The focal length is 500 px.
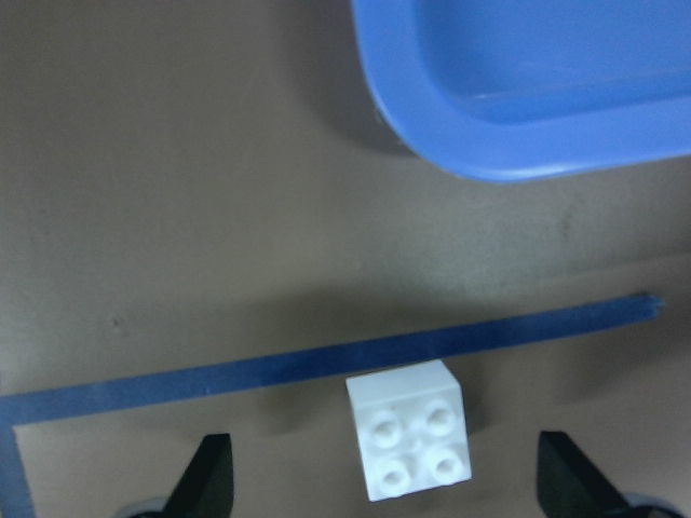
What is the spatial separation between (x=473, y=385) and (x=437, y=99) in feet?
0.307

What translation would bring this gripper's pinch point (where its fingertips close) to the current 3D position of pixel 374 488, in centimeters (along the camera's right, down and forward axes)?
(-0.5, 0.8, -1.7)

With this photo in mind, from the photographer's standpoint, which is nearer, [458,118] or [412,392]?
[458,118]

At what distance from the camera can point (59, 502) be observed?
0.151 meters

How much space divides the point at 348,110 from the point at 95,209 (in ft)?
0.251

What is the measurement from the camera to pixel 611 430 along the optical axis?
17.2cm

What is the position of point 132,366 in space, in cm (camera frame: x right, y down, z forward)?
(-6.4, 3.2, 14.8)

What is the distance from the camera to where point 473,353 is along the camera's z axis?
0.528ft

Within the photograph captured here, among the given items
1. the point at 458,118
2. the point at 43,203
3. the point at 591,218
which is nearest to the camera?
the point at 458,118

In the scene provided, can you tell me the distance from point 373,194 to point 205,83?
5.6 centimetres

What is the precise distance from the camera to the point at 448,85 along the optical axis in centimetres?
14.3

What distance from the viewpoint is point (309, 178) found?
0.146 meters

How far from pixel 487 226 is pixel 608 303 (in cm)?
5.0

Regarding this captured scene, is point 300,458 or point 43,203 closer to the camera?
point 43,203

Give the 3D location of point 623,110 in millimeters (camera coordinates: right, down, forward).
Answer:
(67, -36, 123)

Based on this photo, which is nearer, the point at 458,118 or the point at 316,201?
the point at 458,118

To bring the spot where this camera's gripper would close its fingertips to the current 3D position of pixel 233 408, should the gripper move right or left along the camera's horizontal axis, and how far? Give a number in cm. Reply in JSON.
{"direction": "left", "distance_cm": 4.8}

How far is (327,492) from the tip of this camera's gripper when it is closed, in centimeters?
2.6

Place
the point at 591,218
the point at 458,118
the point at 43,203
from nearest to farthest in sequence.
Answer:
the point at 458,118 → the point at 43,203 → the point at 591,218

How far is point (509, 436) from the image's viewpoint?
0.168 m

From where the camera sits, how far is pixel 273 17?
0.137 metres

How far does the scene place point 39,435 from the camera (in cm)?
14.7

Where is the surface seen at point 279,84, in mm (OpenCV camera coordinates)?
(-20, -49, 140)

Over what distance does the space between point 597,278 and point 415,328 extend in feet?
0.204

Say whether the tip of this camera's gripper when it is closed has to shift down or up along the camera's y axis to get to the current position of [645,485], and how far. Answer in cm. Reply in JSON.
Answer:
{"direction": "down", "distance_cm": 2.3}

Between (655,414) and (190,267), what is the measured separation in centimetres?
16.4

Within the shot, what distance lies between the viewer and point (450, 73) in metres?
0.143
